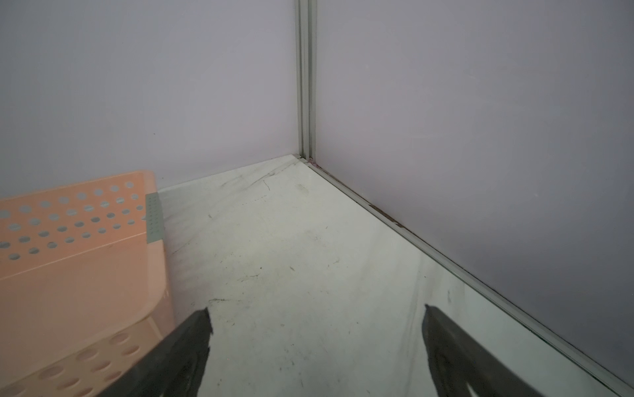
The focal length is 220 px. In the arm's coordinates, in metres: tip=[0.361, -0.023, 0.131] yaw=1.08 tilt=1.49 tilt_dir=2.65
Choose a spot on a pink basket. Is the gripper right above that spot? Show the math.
Pink basket: pixel (68, 247)
Where the gripper would land: below the picture
Error right in the picture ≈ -0.287 m
Error up in the picture ≈ 0.140 m
Picture right, in the arm's axes = (cos(yaw), sin(yaw)) = (cos(1.08), sin(1.08)) = (0.471, 0.882)
Picture up, in the arm's axes = (-sin(yaw), cos(yaw)) = (-0.882, 0.471)
Move = error right · picture right + error up · picture up = -0.287 · (0.471, 0.882) + 0.140 · (-0.882, 0.471) = (-0.259, -0.187) m
Goal = tip + move = (0.361, -0.023) + (-0.259, -0.187) = (0.102, -0.210) m
Length of the move = √((-0.259)² + (-0.187)²) = 0.319 m
Lined up (within 0.02 m)? 0.319 ≥ 0.02, so no
